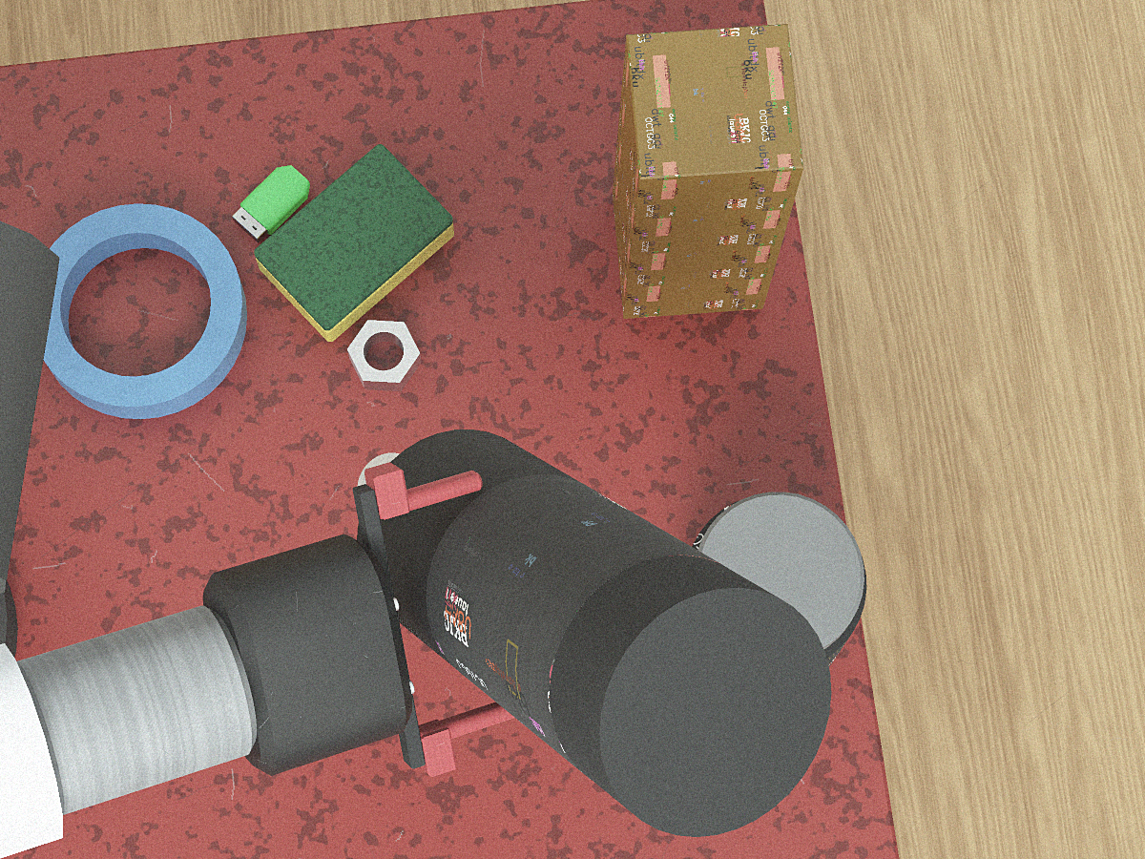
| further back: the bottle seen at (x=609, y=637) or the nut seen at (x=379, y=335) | The nut. |
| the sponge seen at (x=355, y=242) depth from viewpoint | 130 centimeters. |
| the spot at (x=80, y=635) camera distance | 127 centimeters. |
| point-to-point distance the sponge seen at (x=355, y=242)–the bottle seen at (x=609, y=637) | 49 centimeters. |
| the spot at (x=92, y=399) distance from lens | 128 centimeters. |
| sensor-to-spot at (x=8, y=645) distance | 125 centimeters. |
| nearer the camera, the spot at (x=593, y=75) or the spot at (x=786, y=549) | The spot at (x=786, y=549). |
